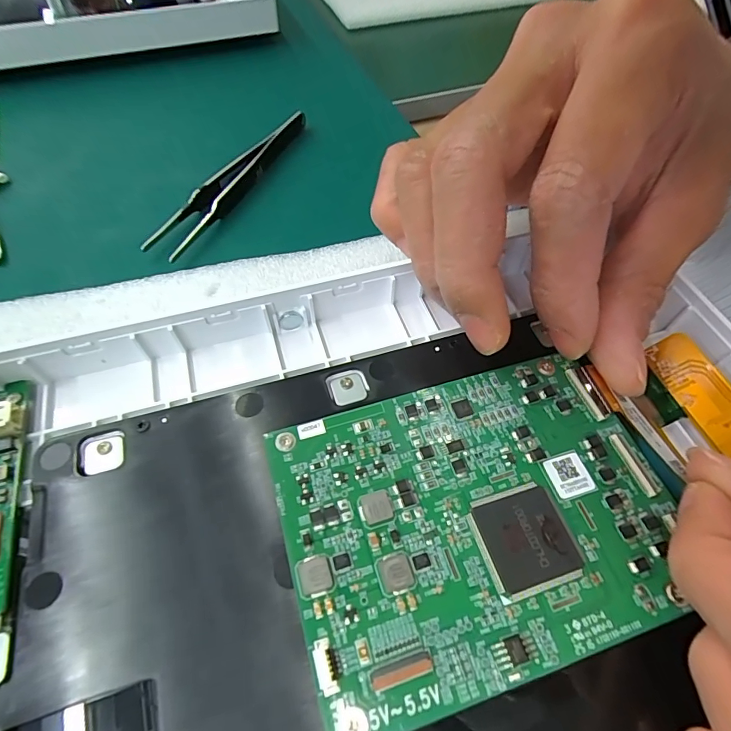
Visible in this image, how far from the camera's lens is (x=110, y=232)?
0.19 metres

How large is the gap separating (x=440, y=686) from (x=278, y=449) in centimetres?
6.4

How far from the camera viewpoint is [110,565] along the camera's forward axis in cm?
10.3

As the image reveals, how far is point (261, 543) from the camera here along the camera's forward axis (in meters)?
0.11

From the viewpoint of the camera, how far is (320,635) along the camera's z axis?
0.09 meters

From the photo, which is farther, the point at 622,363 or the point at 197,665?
the point at 622,363

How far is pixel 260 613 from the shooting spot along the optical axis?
0.322ft

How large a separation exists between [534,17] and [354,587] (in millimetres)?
149

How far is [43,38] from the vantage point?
0.804 ft

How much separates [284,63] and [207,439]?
0.31 metres

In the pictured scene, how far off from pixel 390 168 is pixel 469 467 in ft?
0.32

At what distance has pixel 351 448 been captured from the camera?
0.12 m

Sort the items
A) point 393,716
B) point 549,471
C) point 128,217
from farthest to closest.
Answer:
point 128,217
point 549,471
point 393,716

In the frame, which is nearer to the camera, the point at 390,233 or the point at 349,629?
the point at 349,629

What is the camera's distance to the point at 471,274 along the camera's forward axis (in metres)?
0.11

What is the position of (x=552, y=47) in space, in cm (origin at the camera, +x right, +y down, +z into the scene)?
(4.7, -7.9, 10.8)

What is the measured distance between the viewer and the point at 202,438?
0.12 metres

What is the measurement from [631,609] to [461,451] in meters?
0.05

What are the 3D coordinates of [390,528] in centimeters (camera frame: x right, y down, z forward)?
(0.6, 3.9, 10.5)

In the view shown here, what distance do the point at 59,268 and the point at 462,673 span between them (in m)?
0.20

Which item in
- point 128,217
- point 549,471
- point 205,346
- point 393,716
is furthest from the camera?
point 128,217

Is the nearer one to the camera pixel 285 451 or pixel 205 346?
pixel 285 451

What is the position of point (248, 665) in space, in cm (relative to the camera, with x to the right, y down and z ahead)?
(-2.5, 6.4, 9.3)
